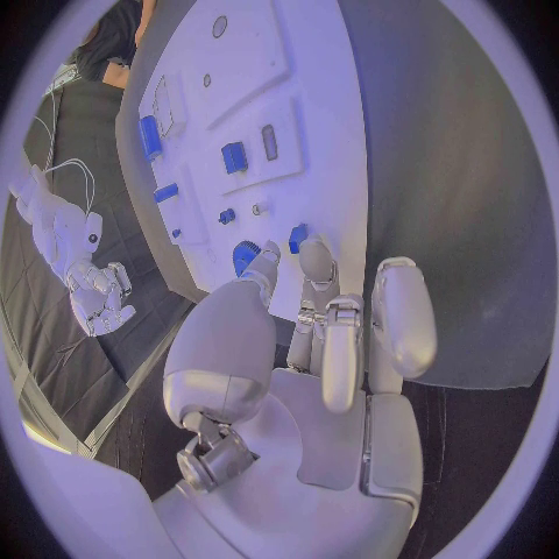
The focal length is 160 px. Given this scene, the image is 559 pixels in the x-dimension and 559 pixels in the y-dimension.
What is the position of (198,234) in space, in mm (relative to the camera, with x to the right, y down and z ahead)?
(-139, -62, 238)

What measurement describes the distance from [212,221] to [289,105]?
17.3 centimetres

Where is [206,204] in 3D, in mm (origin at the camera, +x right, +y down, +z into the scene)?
(-111, -91, 208)

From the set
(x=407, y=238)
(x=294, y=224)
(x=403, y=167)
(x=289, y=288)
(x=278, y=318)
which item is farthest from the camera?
(x=278, y=318)

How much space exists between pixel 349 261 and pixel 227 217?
0.485 ft

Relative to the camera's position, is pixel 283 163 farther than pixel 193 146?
No

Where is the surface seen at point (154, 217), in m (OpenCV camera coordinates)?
(-0.383, -0.154, 0.369)

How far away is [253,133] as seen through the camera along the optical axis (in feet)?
0.392

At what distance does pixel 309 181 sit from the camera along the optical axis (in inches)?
5.01

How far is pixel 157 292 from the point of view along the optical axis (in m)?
1.113

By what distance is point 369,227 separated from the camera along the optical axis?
0.126 m

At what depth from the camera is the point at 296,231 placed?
0.143 metres

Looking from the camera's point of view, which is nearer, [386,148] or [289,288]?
[386,148]

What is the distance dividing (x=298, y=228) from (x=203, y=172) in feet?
0.489

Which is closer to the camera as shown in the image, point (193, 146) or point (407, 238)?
point (407, 238)

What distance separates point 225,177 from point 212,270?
0.171 m

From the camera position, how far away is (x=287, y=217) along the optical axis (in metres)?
0.156

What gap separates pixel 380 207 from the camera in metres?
0.114

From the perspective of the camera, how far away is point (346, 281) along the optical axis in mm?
157

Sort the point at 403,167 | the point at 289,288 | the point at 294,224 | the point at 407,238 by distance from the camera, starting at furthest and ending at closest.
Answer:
the point at 289,288, the point at 294,224, the point at 407,238, the point at 403,167

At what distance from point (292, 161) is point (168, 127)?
19.2 centimetres

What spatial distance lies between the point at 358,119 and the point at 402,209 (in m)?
0.067

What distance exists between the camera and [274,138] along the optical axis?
11.4 cm
